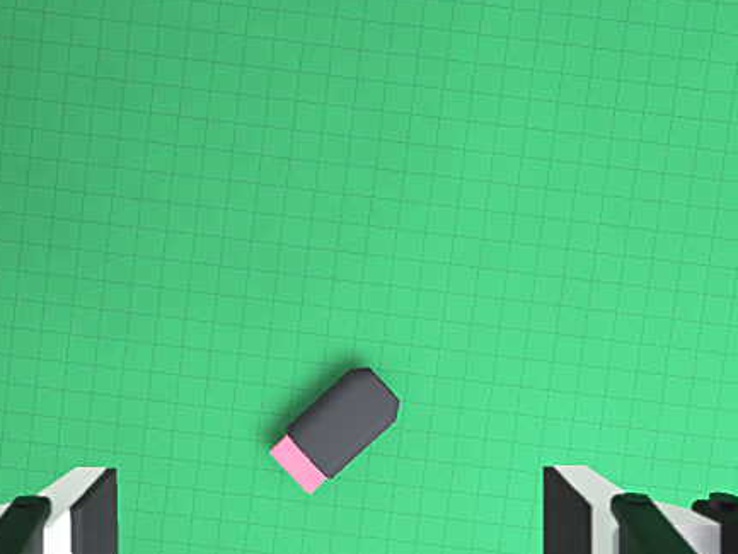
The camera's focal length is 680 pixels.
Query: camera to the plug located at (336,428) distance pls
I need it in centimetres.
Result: 26.1 cm
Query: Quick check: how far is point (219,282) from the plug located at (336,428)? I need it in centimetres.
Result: 7.3 cm
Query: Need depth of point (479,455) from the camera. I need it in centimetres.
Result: 27.9 cm
